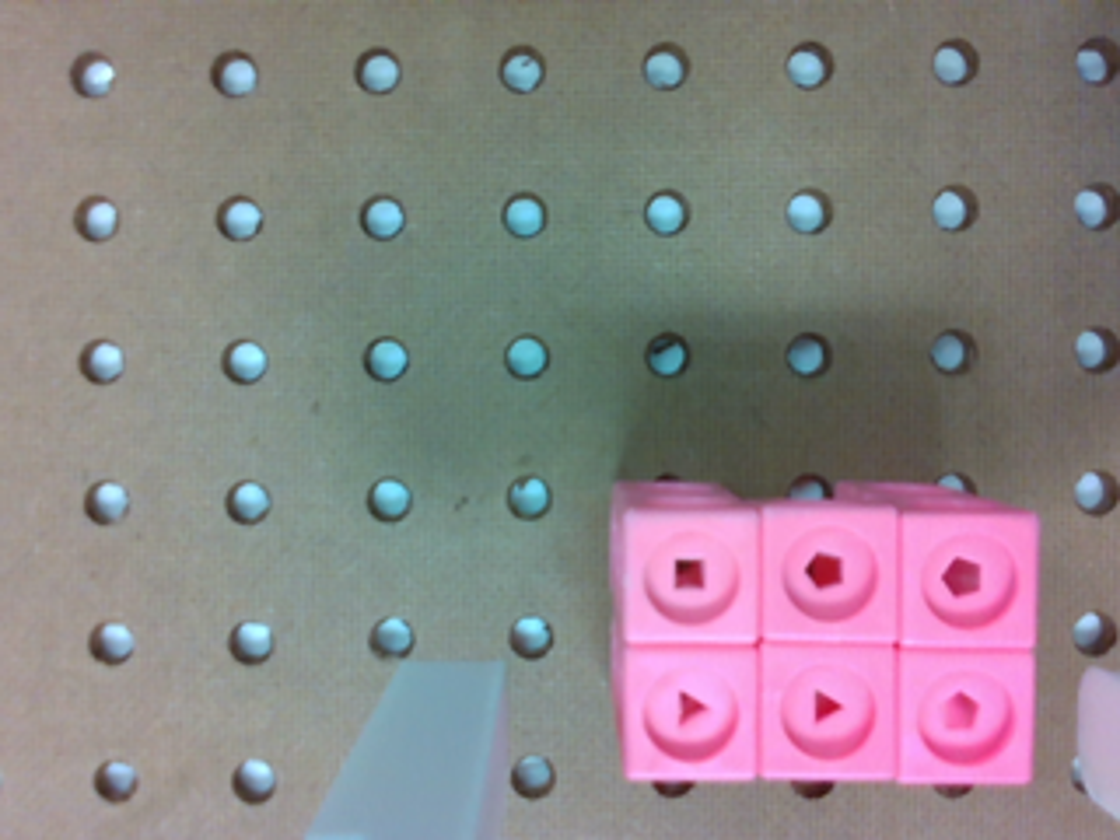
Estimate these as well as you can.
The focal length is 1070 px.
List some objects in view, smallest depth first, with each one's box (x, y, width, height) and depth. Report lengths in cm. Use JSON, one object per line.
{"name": "pink plastic cube block", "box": [612, 483, 148, 161], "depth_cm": 15.6}
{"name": "pink plastic cube block", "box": [760, 640, 136, 140], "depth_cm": 15.6}
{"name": "pink plastic cube block", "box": [612, 640, 144, 140], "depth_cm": 15.7}
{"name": "pink plastic cube block", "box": [836, 483, 204, 165], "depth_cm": 15.7}
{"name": "pink plastic cube block", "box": [763, 500, 133, 144], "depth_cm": 15.8}
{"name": "pink plastic cube block", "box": [900, 648, 136, 136], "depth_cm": 15.9}

